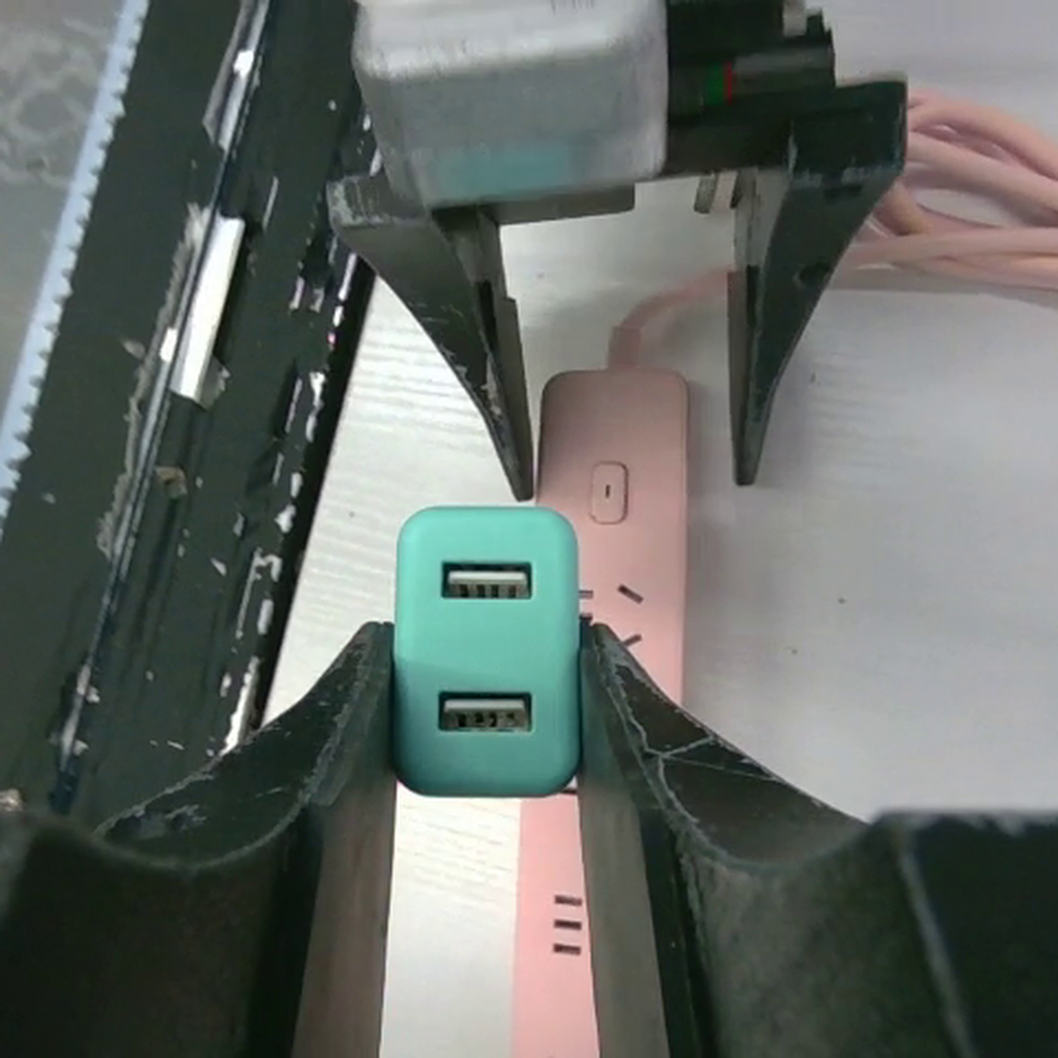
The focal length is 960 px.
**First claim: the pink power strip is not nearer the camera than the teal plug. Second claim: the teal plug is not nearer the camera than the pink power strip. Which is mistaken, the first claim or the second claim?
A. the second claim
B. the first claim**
A

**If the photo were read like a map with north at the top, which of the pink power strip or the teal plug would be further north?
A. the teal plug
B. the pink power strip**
B

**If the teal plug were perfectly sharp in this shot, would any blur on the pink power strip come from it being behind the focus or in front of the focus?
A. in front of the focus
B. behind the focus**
B

